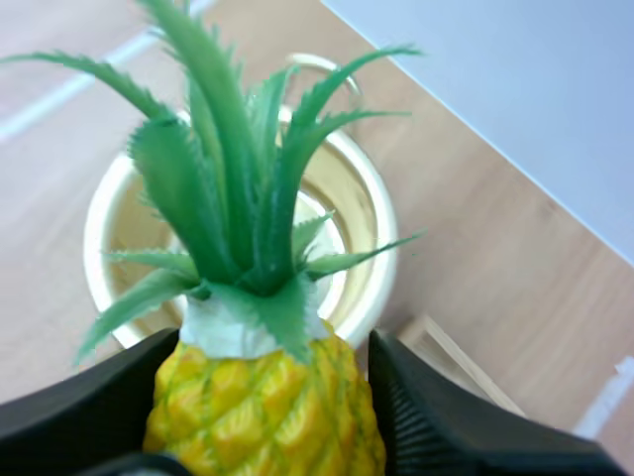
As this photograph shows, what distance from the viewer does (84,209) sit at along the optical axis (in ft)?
0.925

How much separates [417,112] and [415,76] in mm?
34

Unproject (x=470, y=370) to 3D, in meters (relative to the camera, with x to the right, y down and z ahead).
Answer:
(0.093, 0.080, 0.238)

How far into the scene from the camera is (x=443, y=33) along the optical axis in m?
0.332

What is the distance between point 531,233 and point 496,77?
13.4cm

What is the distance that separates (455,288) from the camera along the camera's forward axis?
0.277 metres

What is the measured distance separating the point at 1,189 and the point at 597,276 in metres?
0.448

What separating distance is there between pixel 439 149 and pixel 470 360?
0.165 meters

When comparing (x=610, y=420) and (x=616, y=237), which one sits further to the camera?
(x=616, y=237)

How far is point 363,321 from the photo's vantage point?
0.639 feet

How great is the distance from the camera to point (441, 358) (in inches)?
9.95

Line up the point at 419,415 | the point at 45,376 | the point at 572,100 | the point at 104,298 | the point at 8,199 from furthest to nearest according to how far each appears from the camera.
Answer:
1. the point at 572,100
2. the point at 8,199
3. the point at 45,376
4. the point at 104,298
5. the point at 419,415

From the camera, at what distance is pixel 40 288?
26.4 cm

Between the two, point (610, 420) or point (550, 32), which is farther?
point (550, 32)

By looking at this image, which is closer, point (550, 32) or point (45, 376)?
point (45, 376)

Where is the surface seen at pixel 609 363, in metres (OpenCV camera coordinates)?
(0.202, 0.085, 0.266)

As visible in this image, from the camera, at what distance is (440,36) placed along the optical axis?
1.089 ft

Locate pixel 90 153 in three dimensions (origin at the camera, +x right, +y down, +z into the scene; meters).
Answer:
(-0.177, -0.068, 0.296)

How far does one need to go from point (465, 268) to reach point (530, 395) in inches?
3.72

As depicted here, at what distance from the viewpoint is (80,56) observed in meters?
0.321

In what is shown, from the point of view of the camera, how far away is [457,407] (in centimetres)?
7.2

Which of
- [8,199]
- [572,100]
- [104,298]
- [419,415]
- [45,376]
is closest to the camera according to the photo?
[419,415]

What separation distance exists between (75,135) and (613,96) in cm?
42.7
